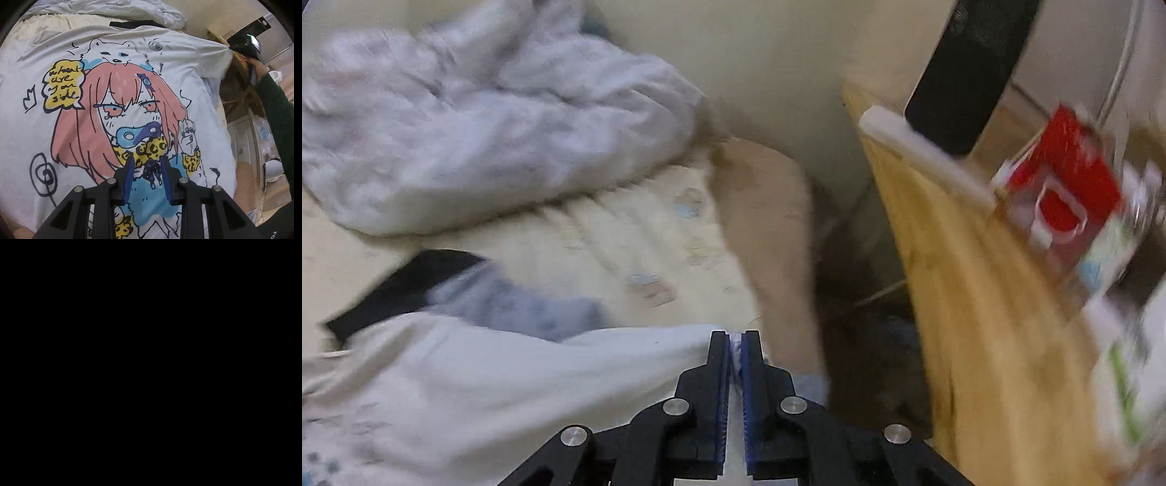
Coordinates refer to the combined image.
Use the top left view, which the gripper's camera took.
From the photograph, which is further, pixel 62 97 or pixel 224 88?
pixel 224 88

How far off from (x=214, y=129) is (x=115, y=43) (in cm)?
36.9

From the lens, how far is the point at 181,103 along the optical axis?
10.21 inches

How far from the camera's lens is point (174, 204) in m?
0.063

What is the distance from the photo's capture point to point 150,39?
0.977 ft

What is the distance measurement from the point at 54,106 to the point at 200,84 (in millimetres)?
396

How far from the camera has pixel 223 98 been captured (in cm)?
111.9

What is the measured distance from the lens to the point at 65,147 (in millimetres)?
117

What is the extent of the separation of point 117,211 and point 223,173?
0.291m

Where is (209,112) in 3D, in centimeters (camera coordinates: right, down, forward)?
(18.4, -4.2, 30.2)

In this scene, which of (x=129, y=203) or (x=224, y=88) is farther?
(x=224, y=88)

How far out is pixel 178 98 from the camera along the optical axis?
261mm

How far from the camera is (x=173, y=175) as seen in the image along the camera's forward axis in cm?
8.4

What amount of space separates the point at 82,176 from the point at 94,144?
4.7 centimetres

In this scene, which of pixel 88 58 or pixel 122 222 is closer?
pixel 122 222

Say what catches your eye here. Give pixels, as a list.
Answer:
- bed (55, 22)

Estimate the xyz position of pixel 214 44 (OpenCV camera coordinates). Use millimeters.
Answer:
(289, -354, 326)

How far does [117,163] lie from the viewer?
146 mm
